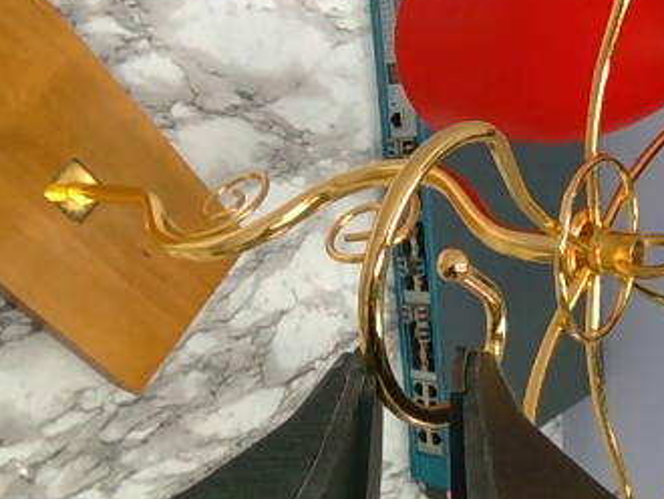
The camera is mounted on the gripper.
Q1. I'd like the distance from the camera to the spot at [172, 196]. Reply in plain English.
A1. Depth: 48.4 centimeters.

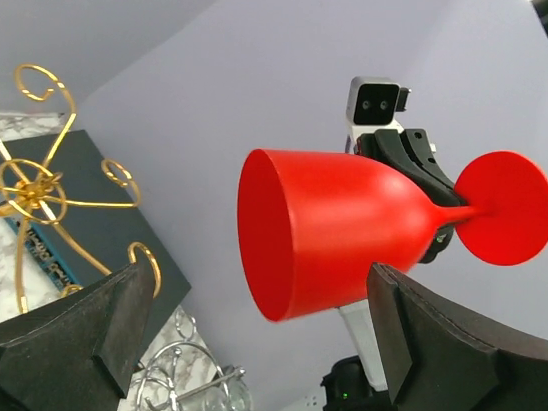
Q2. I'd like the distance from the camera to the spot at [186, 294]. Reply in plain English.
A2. Depth: 92.2 centimeters.

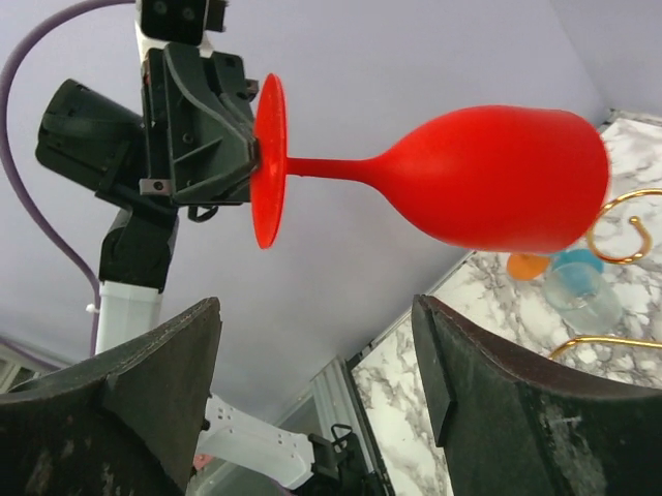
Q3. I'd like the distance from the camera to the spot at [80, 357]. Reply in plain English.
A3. Depth: 79.1 centimeters.

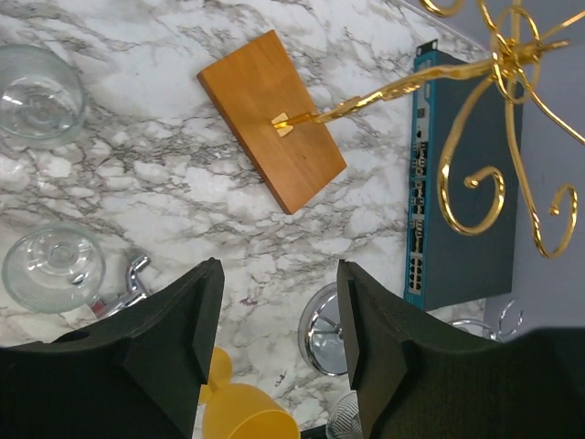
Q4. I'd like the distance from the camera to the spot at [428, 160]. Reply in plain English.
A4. Depth: 60.5 centimeters.

